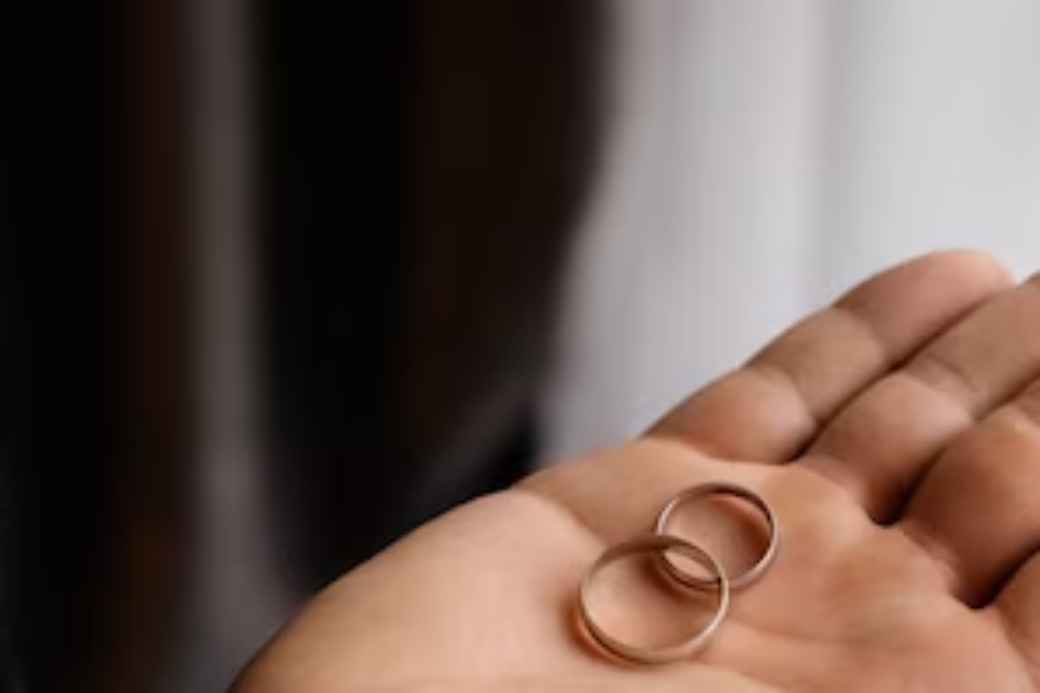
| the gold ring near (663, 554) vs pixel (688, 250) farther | Pixel (688, 250). |
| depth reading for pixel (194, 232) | 62.0 centimetres. |
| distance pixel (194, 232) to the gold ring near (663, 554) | 18.0 centimetres. |
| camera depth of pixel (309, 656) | 45.2 centimetres. |
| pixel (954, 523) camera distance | 45.9 centimetres. |
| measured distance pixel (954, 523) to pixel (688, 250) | 15.5 centimetres. |
